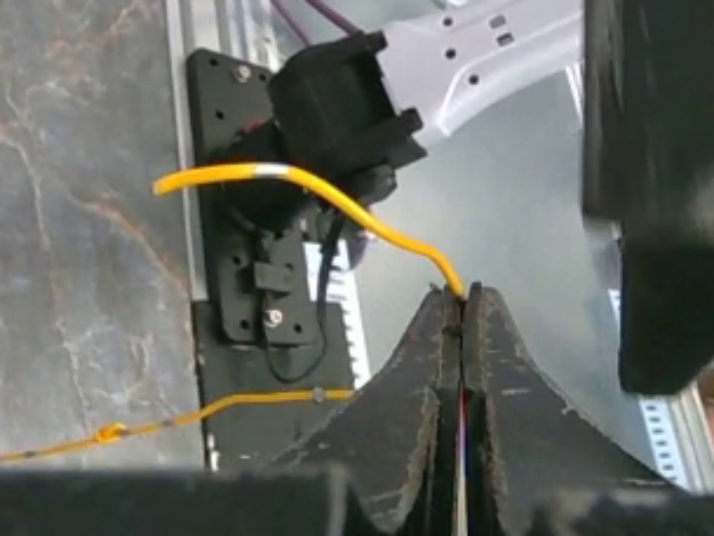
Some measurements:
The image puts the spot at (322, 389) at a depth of 58.6 cm.
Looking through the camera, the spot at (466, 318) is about 13.1 cm away.
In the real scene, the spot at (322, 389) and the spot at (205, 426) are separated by 8.6 cm, point to point.
